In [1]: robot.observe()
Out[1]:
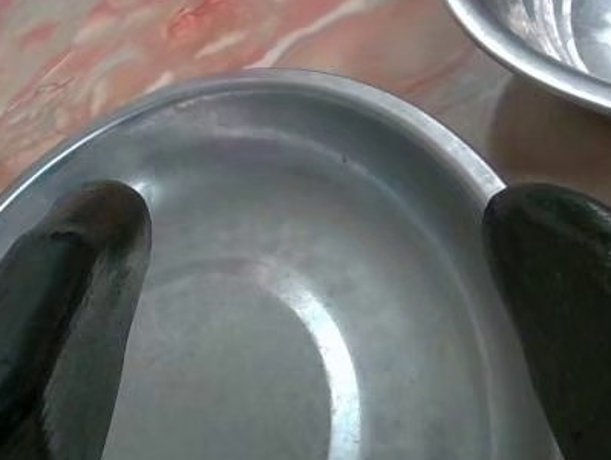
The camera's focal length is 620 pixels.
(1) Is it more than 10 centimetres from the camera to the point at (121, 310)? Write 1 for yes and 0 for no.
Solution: 0
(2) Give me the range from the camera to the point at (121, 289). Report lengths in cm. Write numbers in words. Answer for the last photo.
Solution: Eight centimetres.
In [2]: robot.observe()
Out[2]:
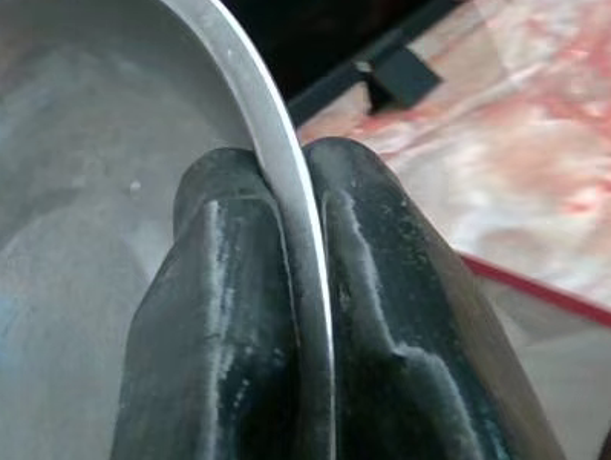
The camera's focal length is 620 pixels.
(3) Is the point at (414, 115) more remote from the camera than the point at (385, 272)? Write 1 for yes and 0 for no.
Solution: 1
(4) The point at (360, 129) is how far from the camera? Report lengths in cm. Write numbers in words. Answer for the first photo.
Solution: Fifteen centimetres.
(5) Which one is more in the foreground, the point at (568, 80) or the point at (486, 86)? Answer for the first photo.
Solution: The point at (568, 80).
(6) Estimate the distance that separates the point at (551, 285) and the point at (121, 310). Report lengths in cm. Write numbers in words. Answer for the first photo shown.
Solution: Six centimetres.
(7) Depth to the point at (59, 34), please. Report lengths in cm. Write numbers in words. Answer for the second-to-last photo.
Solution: Twenty-eight centimetres.
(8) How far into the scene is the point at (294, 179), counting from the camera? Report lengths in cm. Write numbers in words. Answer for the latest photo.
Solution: Eight centimetres.
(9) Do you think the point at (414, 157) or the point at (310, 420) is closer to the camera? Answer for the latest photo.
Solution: The point at (310, 420).
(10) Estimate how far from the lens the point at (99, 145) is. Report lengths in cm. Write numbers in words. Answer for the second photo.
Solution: Fifteen centimetres.
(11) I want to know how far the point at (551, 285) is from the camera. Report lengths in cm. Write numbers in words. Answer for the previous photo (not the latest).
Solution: Eight centimetres.
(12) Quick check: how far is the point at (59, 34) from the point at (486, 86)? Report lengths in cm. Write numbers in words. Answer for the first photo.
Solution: Twenty-one centimetres.
